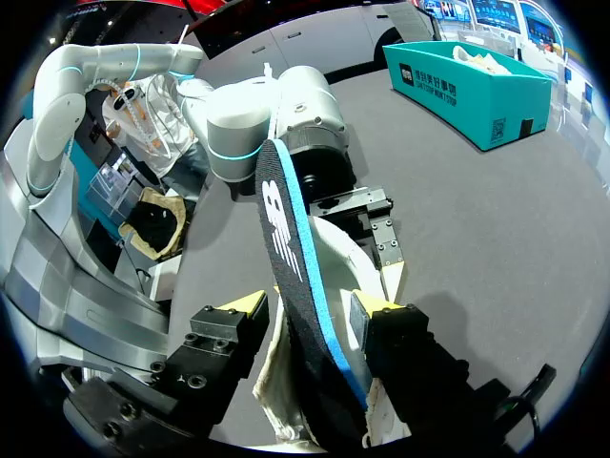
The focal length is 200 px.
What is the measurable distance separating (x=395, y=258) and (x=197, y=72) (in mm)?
2702

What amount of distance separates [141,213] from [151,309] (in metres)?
1.43

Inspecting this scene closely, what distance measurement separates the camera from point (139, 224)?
140.5 centimetres

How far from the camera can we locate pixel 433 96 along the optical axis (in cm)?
30.3

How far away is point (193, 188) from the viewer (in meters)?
1.09

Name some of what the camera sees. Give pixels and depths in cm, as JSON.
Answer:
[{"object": "insole", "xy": [291, 259], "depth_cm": 9.5}]

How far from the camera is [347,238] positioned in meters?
0.13

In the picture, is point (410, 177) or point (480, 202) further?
point (410, 177)

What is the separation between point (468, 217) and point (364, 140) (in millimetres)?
240

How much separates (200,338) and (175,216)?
6.121 ft

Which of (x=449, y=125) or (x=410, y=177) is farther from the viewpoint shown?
(x=449, y=125)

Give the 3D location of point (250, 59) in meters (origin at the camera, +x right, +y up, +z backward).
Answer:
(-0.670, 1.812, -1.693)

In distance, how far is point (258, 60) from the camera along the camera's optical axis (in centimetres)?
172.5

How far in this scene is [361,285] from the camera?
0.13 metres

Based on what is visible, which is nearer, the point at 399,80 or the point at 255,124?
the point at 255,124

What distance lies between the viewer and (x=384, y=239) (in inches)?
6.86

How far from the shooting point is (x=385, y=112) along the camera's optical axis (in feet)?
1.31

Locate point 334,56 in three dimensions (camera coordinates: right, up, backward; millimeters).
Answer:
(287, 1887, -1778)
